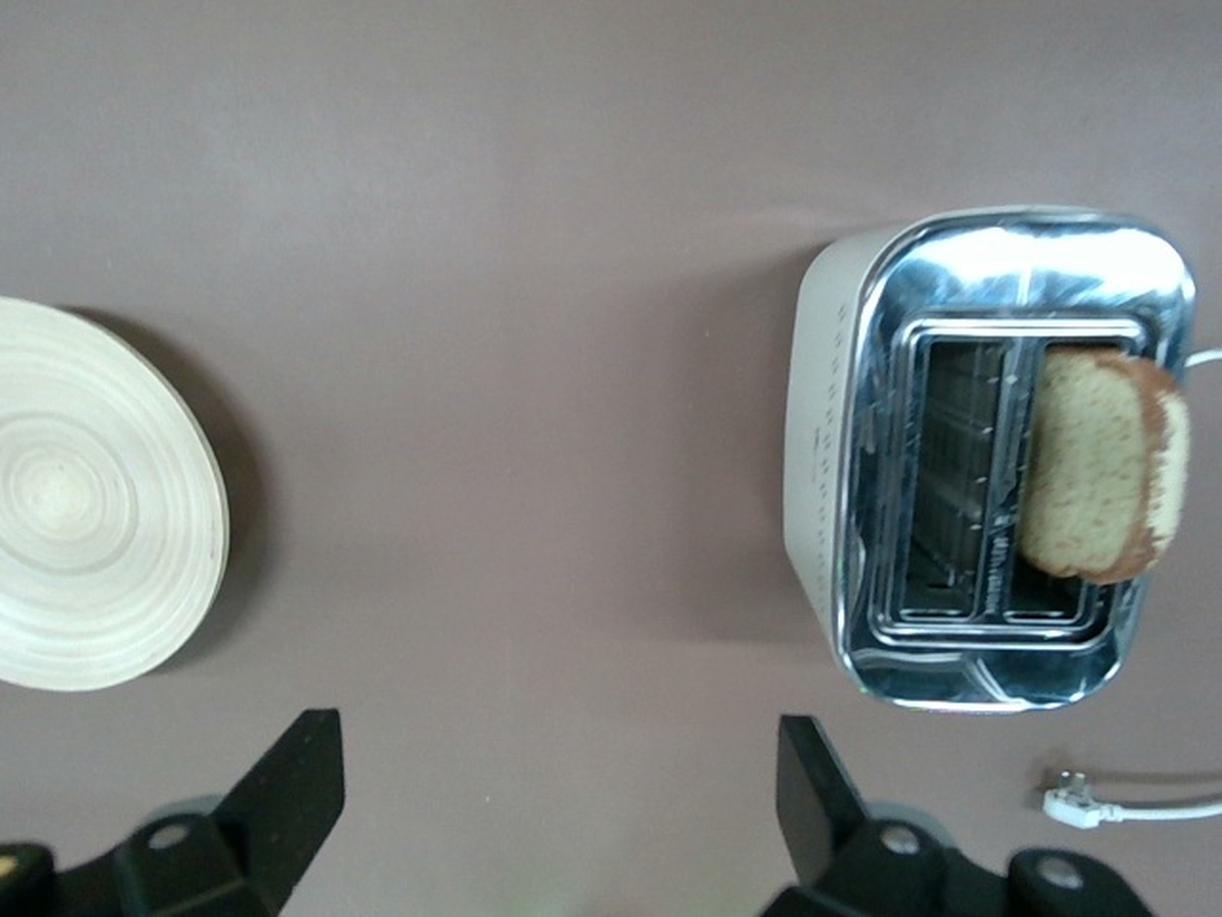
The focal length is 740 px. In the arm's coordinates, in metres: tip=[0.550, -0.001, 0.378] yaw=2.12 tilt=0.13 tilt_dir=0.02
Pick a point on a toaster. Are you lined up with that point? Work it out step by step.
Toaster: at (883, 480)
Where the gripper would land: (629, 426)
Gap right in the picture ≈ 0.129 m
Gap up in the picture ≈ 0.006 m (as if seen from straight overhead; perspective puts the point's pixel below the landing spot)
Picture right, in the arm's axes = (cos(yaw), sin(yaw)) = (cos(2.12), sin(2.12)) = (-0.522, 0.853)
Picture up, in the arm's axes = (-sin(yaw), cos(yaw)) = (-0.853, -0.522)
Move = gap right · picture right + gap up · picture up = 0.129 · (-0.522, 0.853) + 0.006 · (-0.853, -0.522) = (-0.072, 0.107) m
Goal = tip + move = (0.550, -0.001) + (-0.072, 0.107) = (0.478, 0.106) m
Length of the move = √((-0.072)² + 0.107²) = 0.129 m
Lined up (within 0.02 m)? 0.129 ≥ 0.02, so no
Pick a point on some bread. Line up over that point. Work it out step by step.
Bread: at (1098, 488)
Where the gripper would land: (629, 426)
Gap right in the picture ≈ 0.217 m
Gap up in the picture ≈ 0.009 m (as if seen from straight overhead; perspective puts the point's pixel below the landing spot)
Picture right, in the arm's axes = (cos(yaw), sin(yaw)) = (cos(2.12), sin(2.12)) = (-0.522, 0.853)
Picture up, in the arm's axes = (-sin(yaw), cos(yaw)) = (-0.853, -0.522)
Move = gap right · picture right + gap up · picture up = 0.217 · (-0.522, 0.853) + 0.009 · (-0.853, -0.522) = (-0.121, 0.180) m
Goal = tip + move = (0.550, -0.001) + (-0.121, 0.180) = (0.429, 0.179) m
Length of the move = √((-0.121)² + 0.180²) = 0.217 m
Already lined up (within 0.02 m)? 0.217 ≥ 0.02, so no
